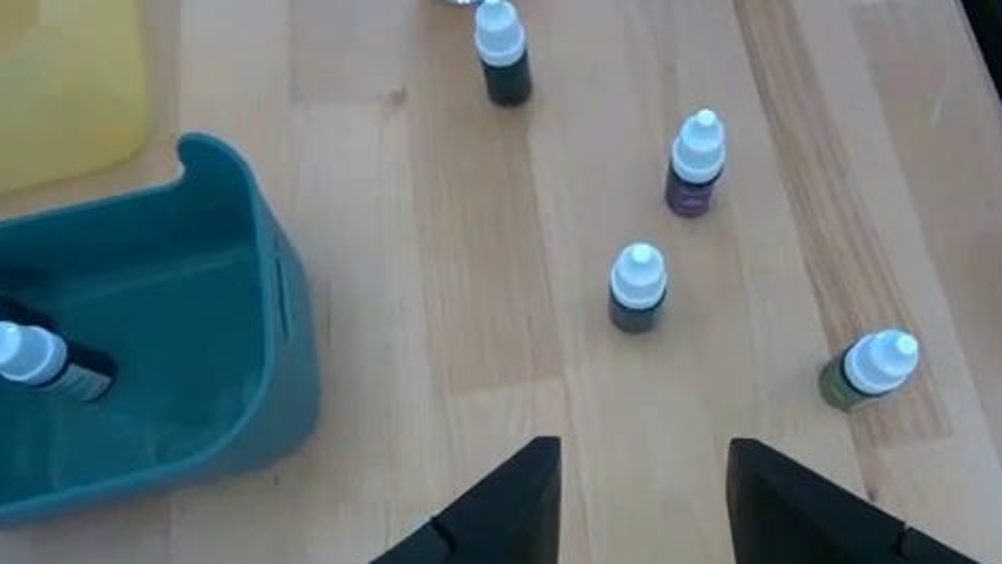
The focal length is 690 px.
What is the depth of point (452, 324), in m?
0.252
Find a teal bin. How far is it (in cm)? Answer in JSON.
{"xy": [158, 269], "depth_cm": 25.6}
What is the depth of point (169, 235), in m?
0.245
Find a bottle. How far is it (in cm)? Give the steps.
Position in the image: (26, 352)
Edges: (30, 387), (46, 331)
Apparent size = √((46 - 30)² + (387 - 331)²) = 58 px
Real size ≈ 1.8 cm
Distance = focal length × real size / apparent size = 690 × 1.8 / 58 = 21.4 cm
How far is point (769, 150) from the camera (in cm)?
26.9
